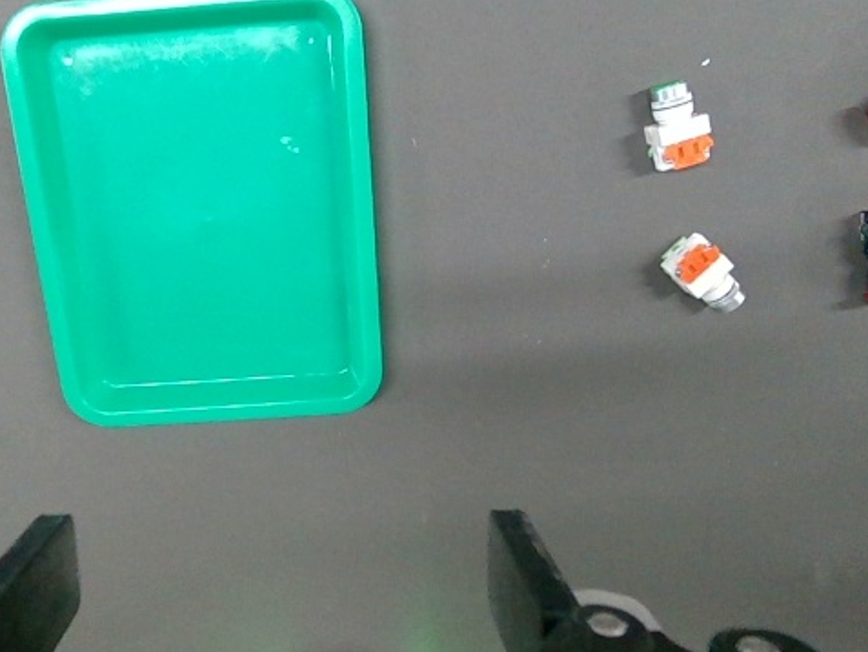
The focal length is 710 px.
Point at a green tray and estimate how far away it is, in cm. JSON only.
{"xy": [191, 124], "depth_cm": 54.7}
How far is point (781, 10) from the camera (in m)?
0.52
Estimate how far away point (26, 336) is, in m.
0.60
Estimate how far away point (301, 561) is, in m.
0.65
